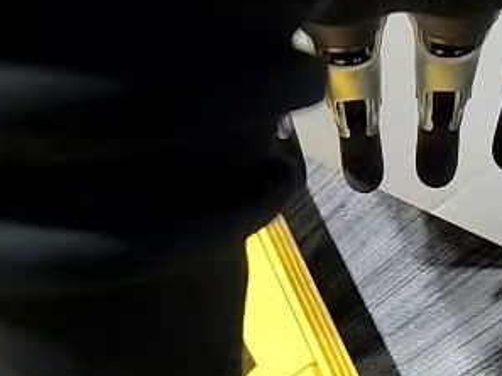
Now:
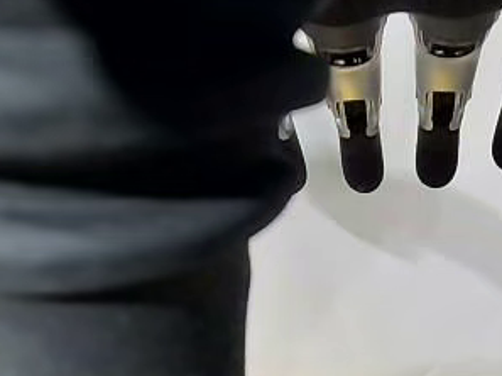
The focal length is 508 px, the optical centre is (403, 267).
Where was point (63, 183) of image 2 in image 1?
on the gripper
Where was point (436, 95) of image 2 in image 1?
on the gripper
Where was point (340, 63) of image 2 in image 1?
on the gripper
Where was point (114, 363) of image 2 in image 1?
on the gripper
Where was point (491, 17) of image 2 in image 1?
on the gripper
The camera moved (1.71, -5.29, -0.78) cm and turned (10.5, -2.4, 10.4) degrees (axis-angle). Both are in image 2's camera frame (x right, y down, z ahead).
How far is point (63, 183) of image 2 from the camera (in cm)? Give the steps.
Match in image 1: it moves with the camera, so can't triangulate
Estimated depth ≈ 4.5 cm
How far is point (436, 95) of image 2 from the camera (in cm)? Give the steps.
Match in image 1: it moves with the camera, so can't triangulate
Estimated depth ≈ 13.0 cm
